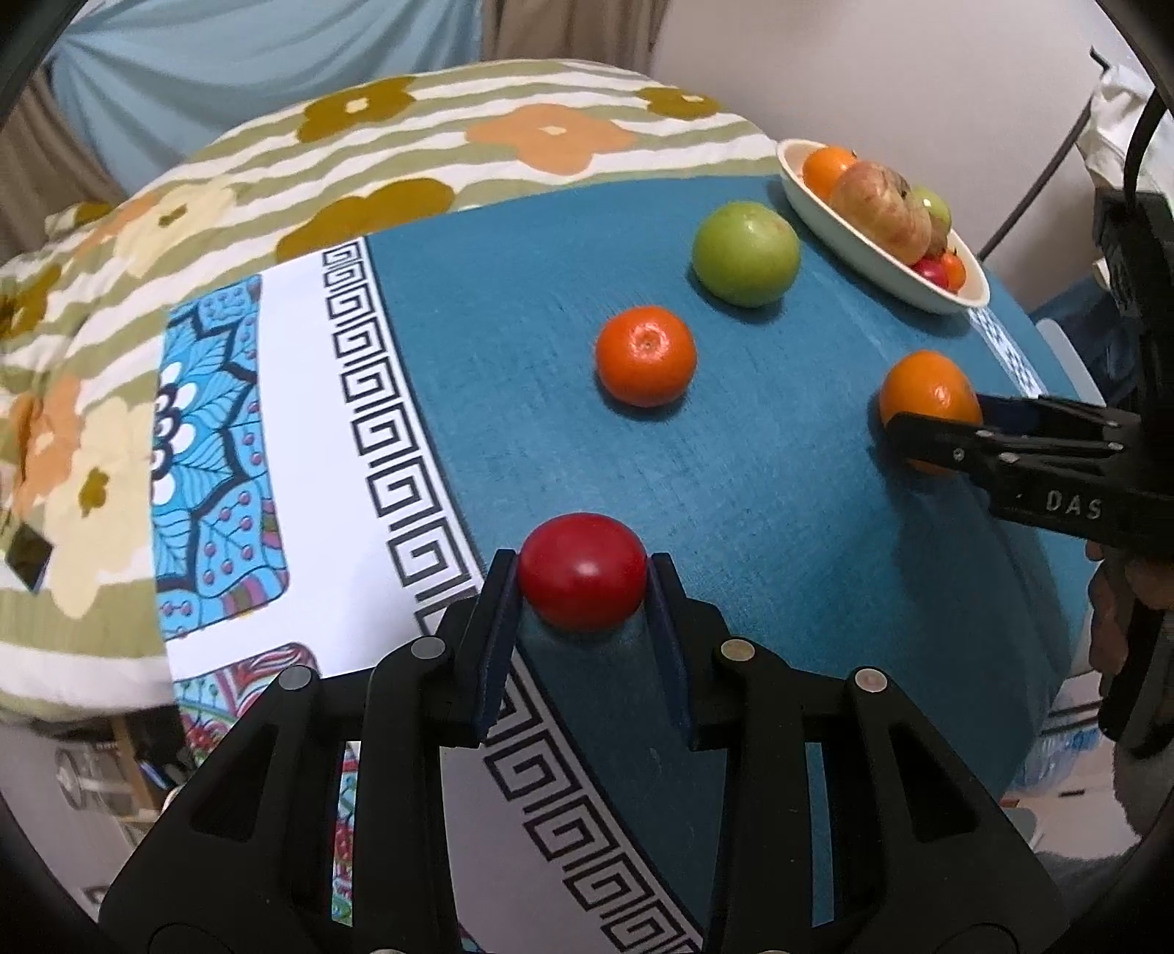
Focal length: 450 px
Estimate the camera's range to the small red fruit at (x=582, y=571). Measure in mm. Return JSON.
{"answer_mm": 99}
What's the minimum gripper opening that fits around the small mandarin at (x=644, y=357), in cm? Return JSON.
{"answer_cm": 3.7}
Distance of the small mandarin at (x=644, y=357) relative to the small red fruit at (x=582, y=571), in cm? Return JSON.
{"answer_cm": 8.0}
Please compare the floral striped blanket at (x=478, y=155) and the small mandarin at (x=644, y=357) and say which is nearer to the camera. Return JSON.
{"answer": "small mandarin"}
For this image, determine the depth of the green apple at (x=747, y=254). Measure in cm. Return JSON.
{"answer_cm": 17.5}
